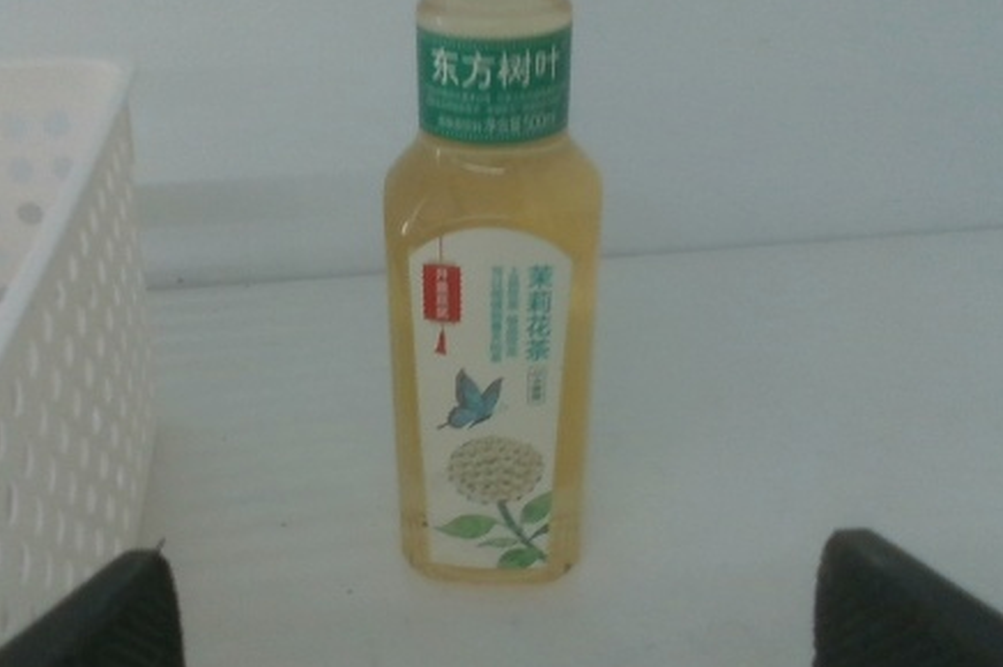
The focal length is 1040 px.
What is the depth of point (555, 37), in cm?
24.6
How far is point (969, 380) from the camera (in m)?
0.44
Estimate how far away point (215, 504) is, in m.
0.38
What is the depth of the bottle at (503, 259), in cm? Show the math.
Real span ~ 5.5 cm
Endpoints: (387, 259), (596, 259)
Span in pixels = 596 - 387 = 209 px
Distance = focal length * real span / span in pixels = 1040 * 5.5 / 209 = 27.4 cm
